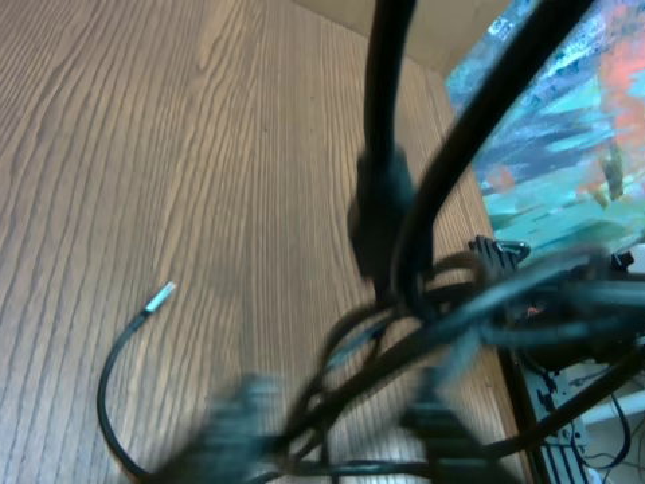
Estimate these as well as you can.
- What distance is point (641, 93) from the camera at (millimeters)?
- about 892 mm
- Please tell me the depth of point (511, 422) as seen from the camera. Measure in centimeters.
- about 42.6 cm
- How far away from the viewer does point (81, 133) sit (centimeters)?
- about 39.1 cm
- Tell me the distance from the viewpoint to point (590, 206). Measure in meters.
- about 1.193 m
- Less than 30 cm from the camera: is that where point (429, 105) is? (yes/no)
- no
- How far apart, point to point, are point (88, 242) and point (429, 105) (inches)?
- about 22.6 in
